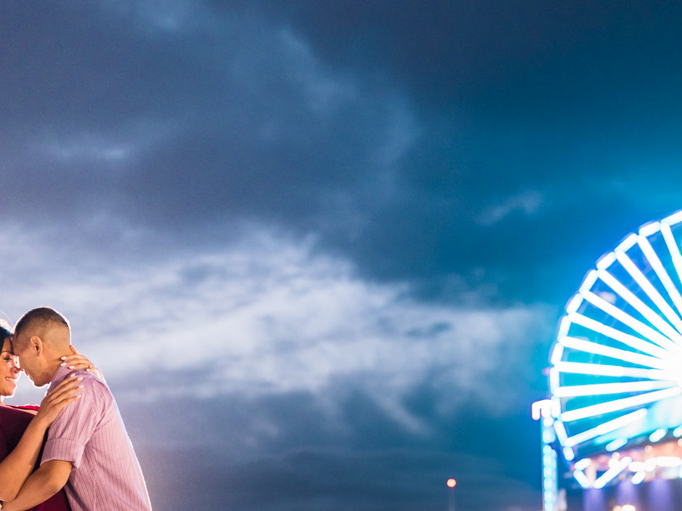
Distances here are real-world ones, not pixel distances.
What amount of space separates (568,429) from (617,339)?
4418 millimetres

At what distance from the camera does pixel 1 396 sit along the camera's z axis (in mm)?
4320

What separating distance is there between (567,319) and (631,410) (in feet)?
15.5

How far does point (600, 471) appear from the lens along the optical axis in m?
50.9

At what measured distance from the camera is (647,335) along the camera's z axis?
48.4m

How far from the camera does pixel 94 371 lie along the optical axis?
418cm

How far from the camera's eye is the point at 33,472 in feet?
13.1

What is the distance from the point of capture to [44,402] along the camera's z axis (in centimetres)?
400

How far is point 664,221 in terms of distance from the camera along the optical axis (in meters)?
47.2

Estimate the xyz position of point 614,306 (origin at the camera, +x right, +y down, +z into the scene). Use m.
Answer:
(11.37, 2.15, 48.73)

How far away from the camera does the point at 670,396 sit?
47754 mm

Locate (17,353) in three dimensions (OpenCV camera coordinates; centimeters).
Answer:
(-112, 35, 418)

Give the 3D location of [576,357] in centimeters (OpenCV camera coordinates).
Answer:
(1004, 438, 5000)

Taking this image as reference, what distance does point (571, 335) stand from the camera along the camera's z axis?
163 ft

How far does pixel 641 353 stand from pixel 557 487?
27.3 feet
